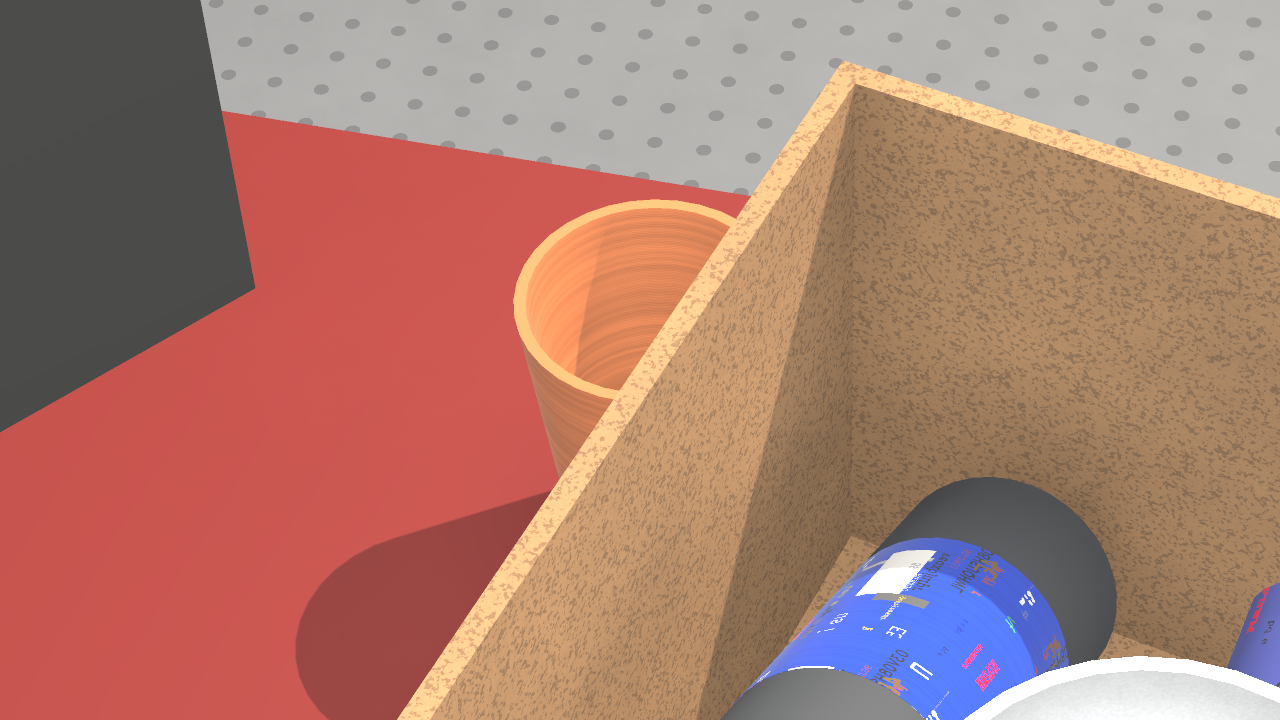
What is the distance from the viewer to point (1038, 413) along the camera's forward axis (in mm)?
808

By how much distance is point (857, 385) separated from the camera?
834mm

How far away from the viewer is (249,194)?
0.980m

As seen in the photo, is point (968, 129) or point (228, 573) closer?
point (968, 129)

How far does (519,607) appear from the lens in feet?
2.189

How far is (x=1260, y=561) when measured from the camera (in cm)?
80.7

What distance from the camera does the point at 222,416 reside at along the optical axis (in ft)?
3.026

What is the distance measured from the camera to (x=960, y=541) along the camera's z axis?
2.583ft

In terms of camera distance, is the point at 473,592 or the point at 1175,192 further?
the point at 473,592

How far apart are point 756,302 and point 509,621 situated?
0.115 meters

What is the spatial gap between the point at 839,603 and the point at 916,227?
0.092 metres

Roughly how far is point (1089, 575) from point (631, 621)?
13.3 cm

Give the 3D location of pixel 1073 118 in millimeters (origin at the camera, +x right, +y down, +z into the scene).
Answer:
(251, -140, 1905)

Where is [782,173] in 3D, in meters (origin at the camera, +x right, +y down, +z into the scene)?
(0.032, -0.042, 0.738)

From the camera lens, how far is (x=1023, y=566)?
2.580ft

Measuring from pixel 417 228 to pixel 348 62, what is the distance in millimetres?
1010

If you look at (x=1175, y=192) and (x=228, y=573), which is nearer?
(x=1175, y=192)

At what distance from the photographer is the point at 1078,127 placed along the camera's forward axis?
6.233ft

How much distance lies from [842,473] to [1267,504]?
0.117 meters

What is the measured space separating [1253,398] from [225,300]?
239 millimetres

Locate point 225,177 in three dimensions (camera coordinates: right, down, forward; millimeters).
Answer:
(-91, -40, 719)
